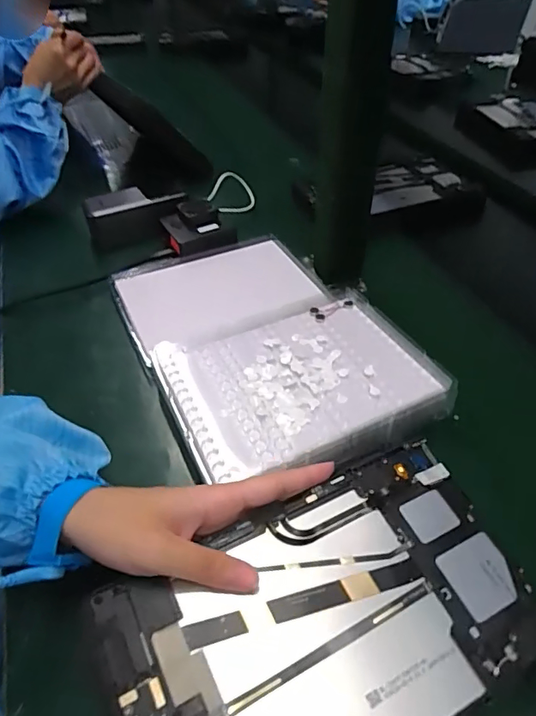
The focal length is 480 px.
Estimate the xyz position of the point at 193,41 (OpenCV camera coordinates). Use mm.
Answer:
(-217, -919, 1512)

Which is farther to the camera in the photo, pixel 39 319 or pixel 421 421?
pixel 39 319

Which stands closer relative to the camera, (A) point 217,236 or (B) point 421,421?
(B) point 421,421

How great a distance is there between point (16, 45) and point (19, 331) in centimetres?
63.1

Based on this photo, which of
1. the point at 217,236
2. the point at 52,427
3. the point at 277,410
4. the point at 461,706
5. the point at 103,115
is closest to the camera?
the point at 461,706

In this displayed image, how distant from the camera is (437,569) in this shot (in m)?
0.28

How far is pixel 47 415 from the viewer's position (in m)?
0.33

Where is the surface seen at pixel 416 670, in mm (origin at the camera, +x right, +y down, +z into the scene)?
(81, 171, 249)

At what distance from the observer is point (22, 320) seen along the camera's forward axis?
53.2cm

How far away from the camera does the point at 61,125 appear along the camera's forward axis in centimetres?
69.8

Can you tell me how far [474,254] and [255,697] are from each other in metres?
0.64

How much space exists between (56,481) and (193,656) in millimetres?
130

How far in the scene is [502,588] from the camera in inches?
10.99

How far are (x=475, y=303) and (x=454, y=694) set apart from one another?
0.56 meters

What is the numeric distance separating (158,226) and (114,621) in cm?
49.0

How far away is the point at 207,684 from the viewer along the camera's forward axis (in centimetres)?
24.2

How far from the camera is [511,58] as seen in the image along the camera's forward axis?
133.6 cm

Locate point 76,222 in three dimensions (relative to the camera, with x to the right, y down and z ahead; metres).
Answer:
(-0.315, -0.217, 0.828)

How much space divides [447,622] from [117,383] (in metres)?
0.34

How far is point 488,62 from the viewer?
1356mm

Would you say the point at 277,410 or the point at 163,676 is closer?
the point at 163,676

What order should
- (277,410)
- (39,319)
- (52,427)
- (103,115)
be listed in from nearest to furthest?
1. (52,427)
2. (277,410)
3. (39,319)
4. (103,115)

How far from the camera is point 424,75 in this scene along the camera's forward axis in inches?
47.48
